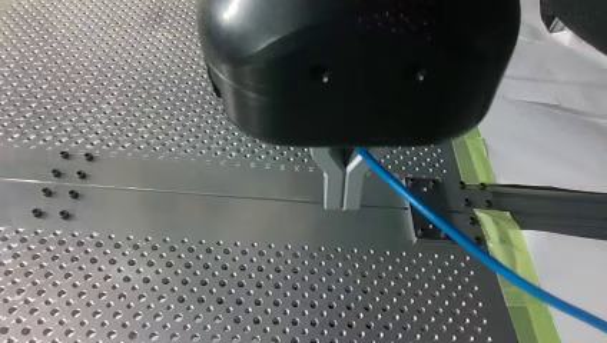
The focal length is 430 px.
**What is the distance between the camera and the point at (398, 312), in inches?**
18.9 inches

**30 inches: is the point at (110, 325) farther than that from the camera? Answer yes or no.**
no

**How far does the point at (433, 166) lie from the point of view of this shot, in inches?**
24.6 inches

